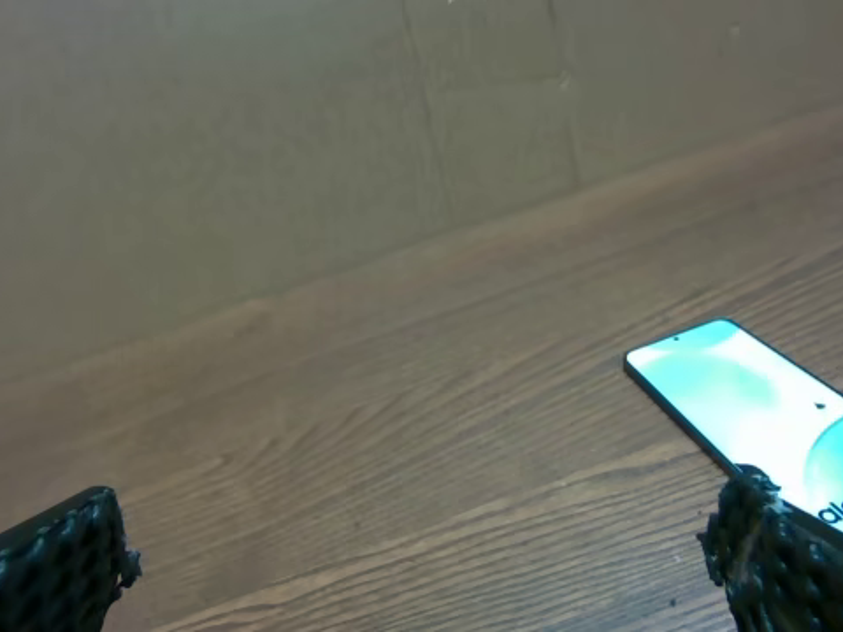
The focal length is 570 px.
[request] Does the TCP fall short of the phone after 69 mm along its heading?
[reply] Yes.
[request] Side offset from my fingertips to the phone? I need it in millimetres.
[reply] My estimate is 188 mm to the right.
